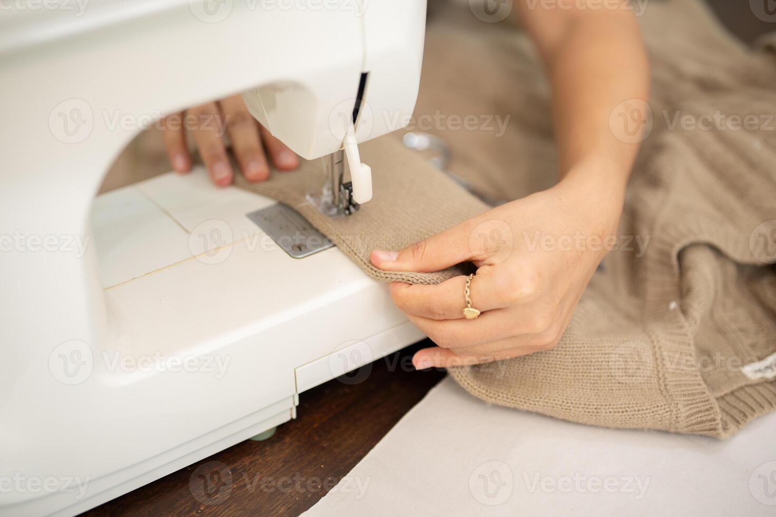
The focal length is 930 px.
What depth does the camera see the metal needle plate at (290, 231) at (mm)?

530 millimetres.

From this vantage point, how far off is the spot at (76, 355) (mm)?

442 millimetres.

I need to know which of the spot at (206, 37) and the spot at (367, 122) is farther from the camera.

The spot at (367, 122).

Could you estimate how far the spot at (286, 316) is from the camera (mm)?

481 millimetres.

